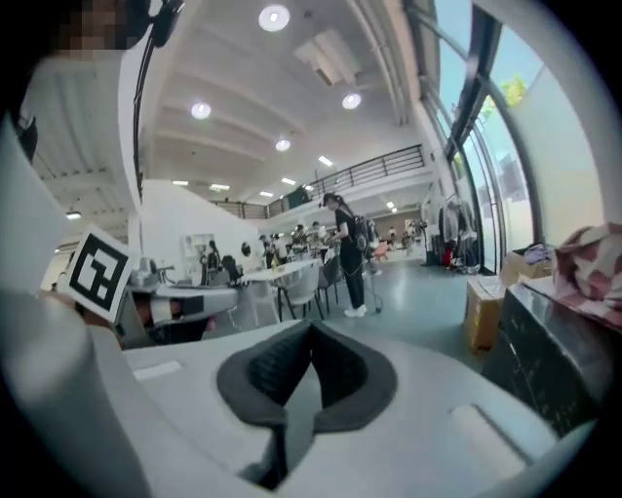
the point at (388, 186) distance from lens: 3849 millimetres
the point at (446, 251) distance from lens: 2617 millimetres
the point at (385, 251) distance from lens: 5356 millimetres
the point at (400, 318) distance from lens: 1478 millimetres
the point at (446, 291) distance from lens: 1677 millimetres
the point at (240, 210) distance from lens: 5236 millimetres
